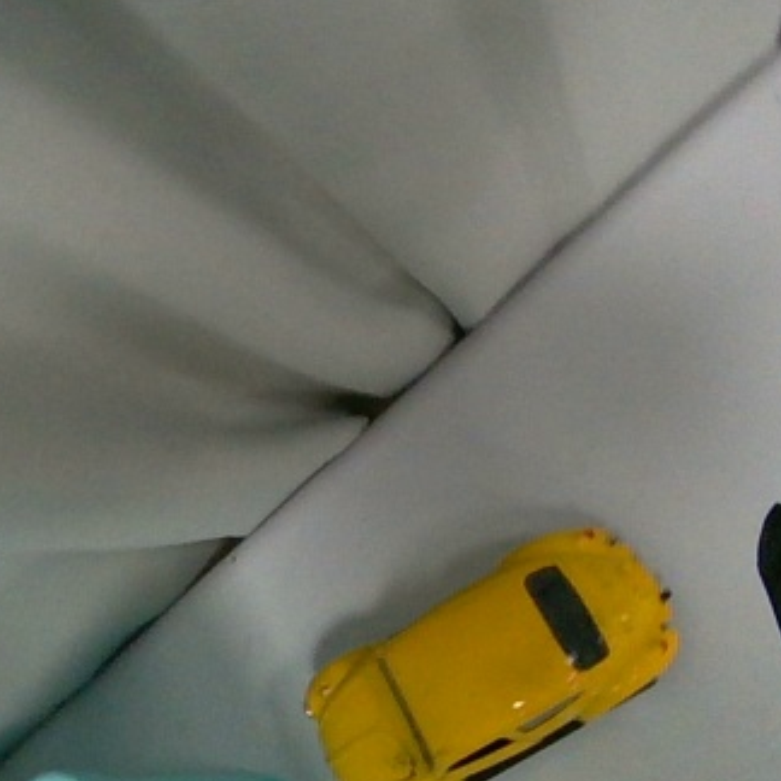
- the toy at (497,676) depth value: 0.24m.
- pre-approach fingertip alignment for the toy at (497,676): 0.05m right / 0.13m down.
